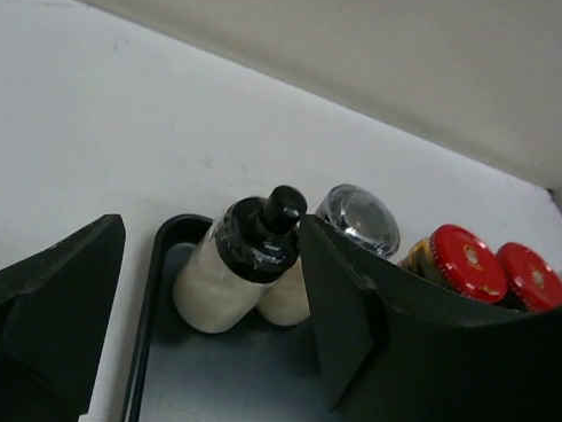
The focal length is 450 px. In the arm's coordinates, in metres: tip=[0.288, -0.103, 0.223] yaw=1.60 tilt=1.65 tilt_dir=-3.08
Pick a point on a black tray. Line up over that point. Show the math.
Black tray: at (246, 385)
Going straight down, the gripper lands at: (76, 409)
Gap right in the picture ≈ 0.123 m
Gap up in the picture ≈ 0.032 m
Picture right, in the arm's axes = (cos(yaw), sin(yaw)) = (cos(1.60), sin(1.60)) = (-0.029, 1.000)
Picture up, in the arm's axes = (-sin(yaw), cos(yaw)) = (-1.000, -0.029)
Move = gap right * picture right + gap up * picture up = 0.123 * (-0.029, 1.000) + 0.032 * (-1.000, -0.029) = (-0.036, 0.122) m
New position = tip + move = (0.288, -0.103) + (-0.036, 0.122) = (0.252, 0.019) m
Distance to move = sqrt((-0.036)^2 + 0.122^2) = 0.127 m
Lined up before moving (within 0.02 m)? 0.127 >= 0.02, so no
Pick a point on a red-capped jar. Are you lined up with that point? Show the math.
Red-capped jar: at (452, 259)
Going straight down, the gripper lands at: (76, 409)
Gap right in the picture ≈ 0.225 m
Gap up in the picture ≈ 0.091 m
Picture right, in the arm's axes = (cos(yaw), sin(yaw)) = (cos(1.60), sin(1.60)) = (-0.029, 1.000)
Picture up, in the arm's axes = (-sin(yaw), cos(yaw)) = (-1.000, -0.029)
Move = gap right * picture right + gap up * picture up = 0.225 * (-0.029, 1.000) + 0.091 * (-1.000, -0.029) = (-0.098, 0.222) m
New position = tip + move = (0.288, -0.103) + (-0.098, 0.222) = (0.190, 0.119) m
Distance to move = sqrt((-0.098)^2 + 0.222^2) = 0.243 m
Lined up (within 0.02 m)? 0.243 >= 0.02, so no
